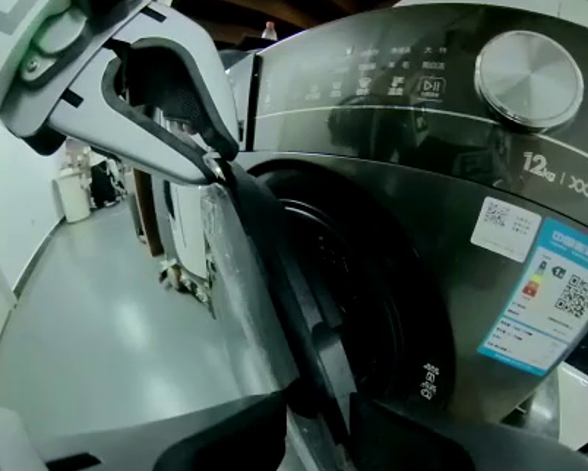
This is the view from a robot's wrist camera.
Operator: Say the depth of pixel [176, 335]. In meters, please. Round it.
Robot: I'd estimate 1.06 m.
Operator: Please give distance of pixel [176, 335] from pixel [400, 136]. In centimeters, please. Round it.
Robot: Looks like 130 cm.
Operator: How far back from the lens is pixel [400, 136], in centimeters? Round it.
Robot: 16 cm, roughly.
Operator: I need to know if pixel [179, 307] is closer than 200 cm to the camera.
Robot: Yes
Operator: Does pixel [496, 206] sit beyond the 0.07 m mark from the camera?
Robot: Yes
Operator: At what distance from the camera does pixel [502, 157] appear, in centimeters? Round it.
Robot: Looks like 11 cm.
